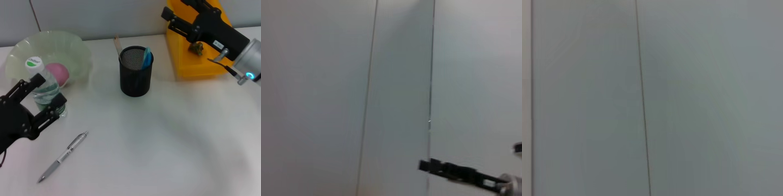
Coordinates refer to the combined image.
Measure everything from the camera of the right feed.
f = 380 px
Say the depth of the grey panelled wall at x=718, y=116.
[a] 48 centimeters [b] 22 centimeters [c] 103 centimeters [d] 222 centimeters
-> a
Checking: how far is the spot at x=593, y=147 from my camera right now?
[a] 69 centimeters [b] 46 centimeters
-> a
Please determine how far apart the spot at x=654, y=119 and the grey panelled wall at x=718, y=116 are.
[a] 26 centimeters [b] 12 centimeters
-> b
Quick one: the spot at x=563, y=41 nearer the lens than the spot at x=654, y=119?
[a] No [b] Yes
-> a
The spot at x=688, y=109 and the spot at x=581, y=176: which is further from the camera?
[a] the spot at x=581, y=176 [b] the spot at x=688, y=109
-> a
What's the camera depth reading for the spot at x=696, y=3?
[a] 37 centimeters [b] 53 centimeters [c] 26 centimeters [d] 19 centimeters
-> b
